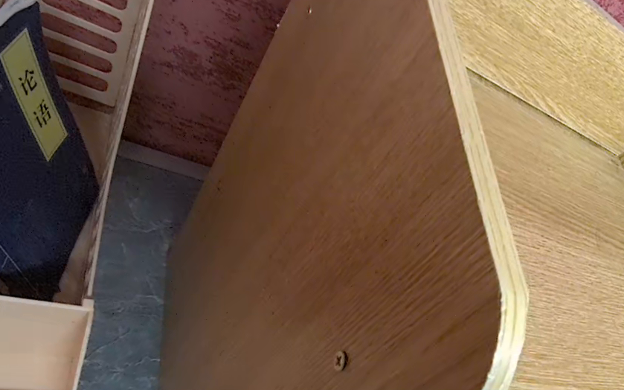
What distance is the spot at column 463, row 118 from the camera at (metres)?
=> 0.156
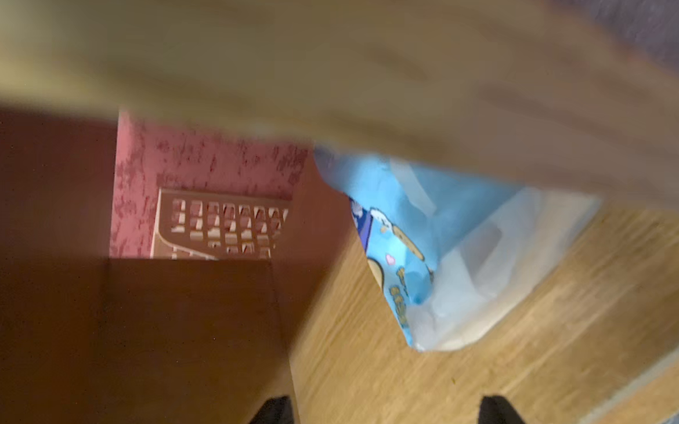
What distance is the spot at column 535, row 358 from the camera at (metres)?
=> 0.141
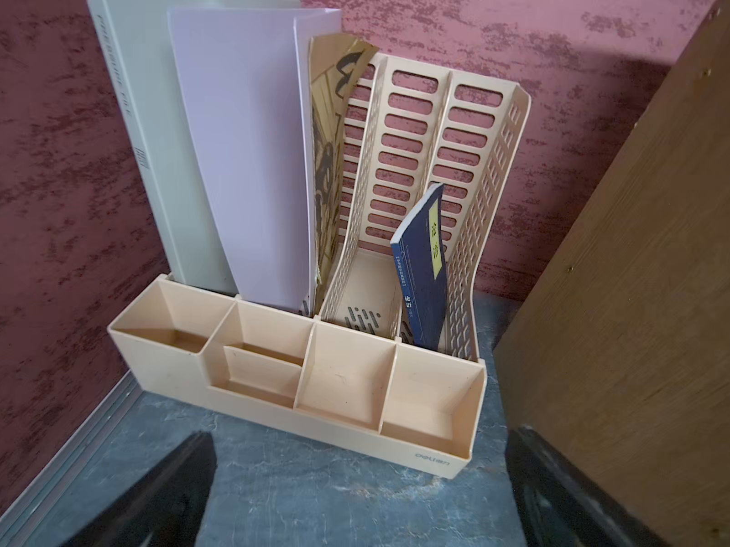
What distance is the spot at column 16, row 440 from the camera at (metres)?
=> 0.268
